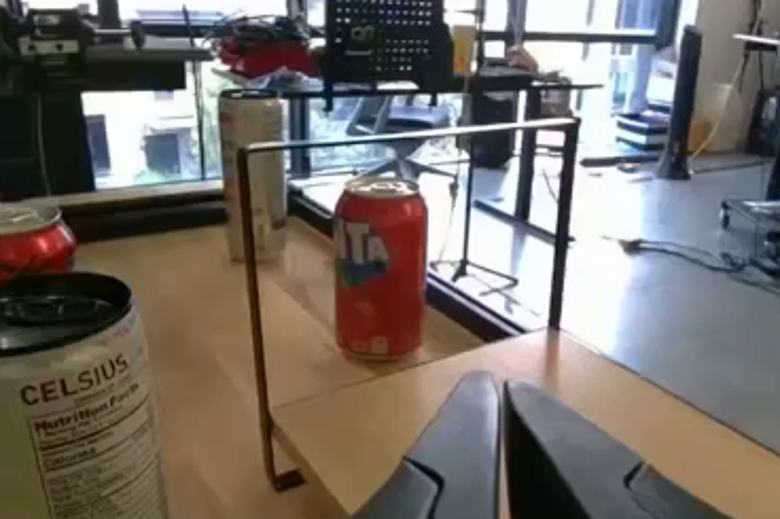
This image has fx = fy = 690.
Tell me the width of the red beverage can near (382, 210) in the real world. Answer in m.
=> 0.061 m
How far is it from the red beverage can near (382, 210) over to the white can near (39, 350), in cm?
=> 28.9 cm
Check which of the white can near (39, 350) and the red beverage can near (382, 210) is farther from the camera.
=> the red beverage can
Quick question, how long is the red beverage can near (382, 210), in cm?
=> 12.6 cm
